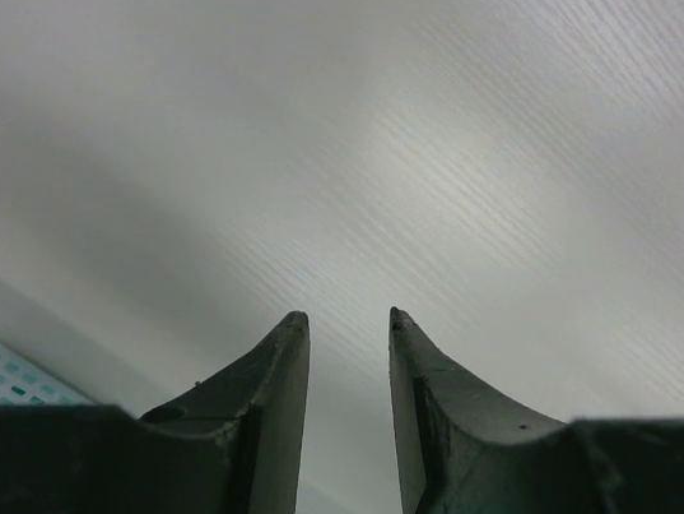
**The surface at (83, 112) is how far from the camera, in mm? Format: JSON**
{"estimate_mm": 233}

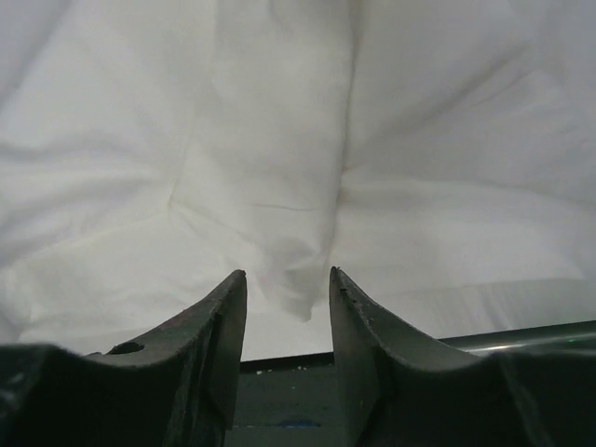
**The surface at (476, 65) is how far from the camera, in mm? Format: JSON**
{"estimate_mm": 146}

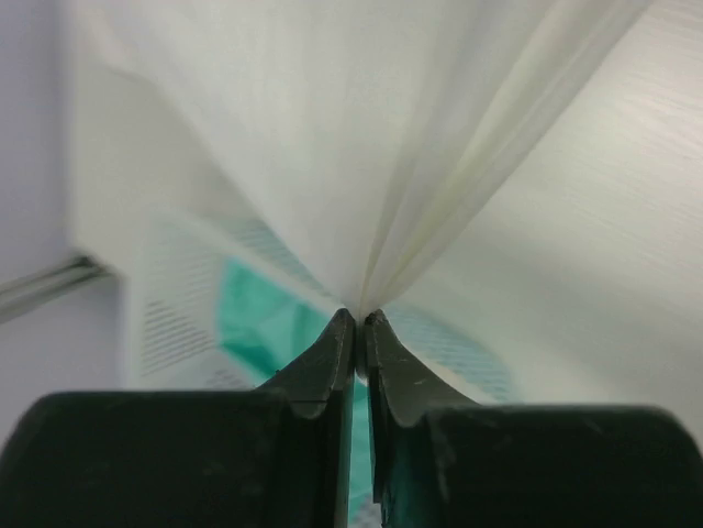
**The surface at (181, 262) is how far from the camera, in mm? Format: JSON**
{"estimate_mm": 374}

